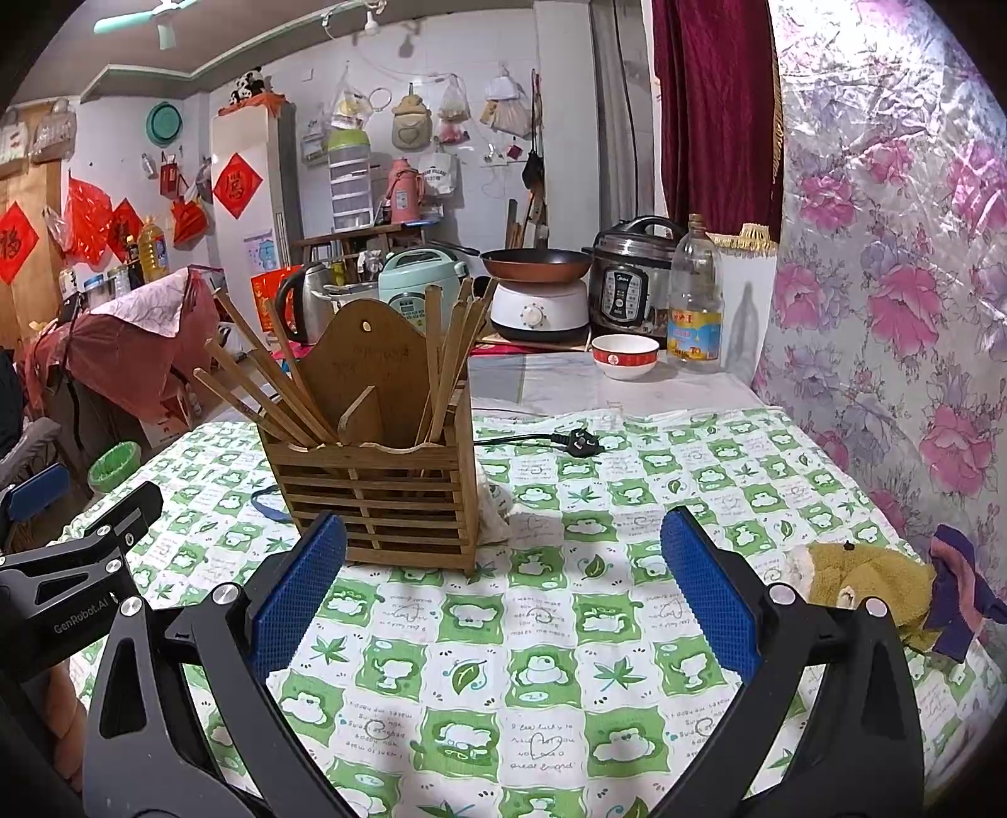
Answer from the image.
Question: is the bowl located at (x=620, y=356) thinner than 60 mm across
Answer: nope

Question: How far off is the wooden holder located at (x=407, y=521) from the bowl located at (x=620, y=356) in mm?
Answer: 465 mm

Question: Of the two, the wooden holder and the pressure cooker, which one is farther back?
Answer: the pressure cooker

